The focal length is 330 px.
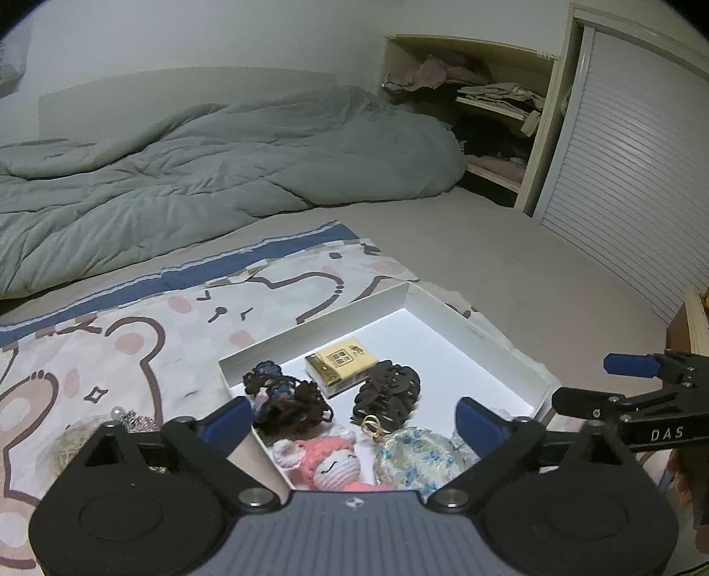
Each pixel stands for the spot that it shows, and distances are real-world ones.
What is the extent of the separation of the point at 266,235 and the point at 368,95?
828mm

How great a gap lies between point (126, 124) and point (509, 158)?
139.6 centimetres

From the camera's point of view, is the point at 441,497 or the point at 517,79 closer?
the point at 441,497

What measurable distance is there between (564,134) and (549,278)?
0.561 metres

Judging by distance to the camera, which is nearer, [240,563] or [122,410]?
[240,563]

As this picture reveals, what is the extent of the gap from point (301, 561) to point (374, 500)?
0.071ft

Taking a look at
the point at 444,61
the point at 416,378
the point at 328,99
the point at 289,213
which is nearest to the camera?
the point at 416,378

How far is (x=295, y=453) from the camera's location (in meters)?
0.274

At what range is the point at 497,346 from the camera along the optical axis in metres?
0.419

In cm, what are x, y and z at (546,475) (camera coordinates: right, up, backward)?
(4.4, -3.5, -6.1)

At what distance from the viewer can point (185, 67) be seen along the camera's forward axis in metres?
0.746

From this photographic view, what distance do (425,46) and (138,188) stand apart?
4.296 ft

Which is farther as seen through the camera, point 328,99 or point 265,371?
point 328,99

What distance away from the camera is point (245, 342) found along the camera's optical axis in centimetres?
43.2

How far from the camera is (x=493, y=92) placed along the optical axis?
0.925 metres

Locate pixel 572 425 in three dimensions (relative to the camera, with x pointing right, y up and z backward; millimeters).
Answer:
(293, -135, -360)

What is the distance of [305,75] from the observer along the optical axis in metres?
1.028

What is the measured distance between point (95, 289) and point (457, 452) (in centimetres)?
64.1

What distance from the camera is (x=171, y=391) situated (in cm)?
35.1

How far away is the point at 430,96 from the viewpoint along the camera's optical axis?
1.070m

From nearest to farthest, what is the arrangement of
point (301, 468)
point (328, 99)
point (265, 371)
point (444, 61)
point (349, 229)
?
point (301, 468)
point (265, 371)
point (349, 229)
point (328, 99)
point (444, 61)

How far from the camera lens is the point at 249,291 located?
0.510 meters

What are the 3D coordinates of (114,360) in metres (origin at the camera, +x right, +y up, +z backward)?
(-0.321, -0.049, -0.357)
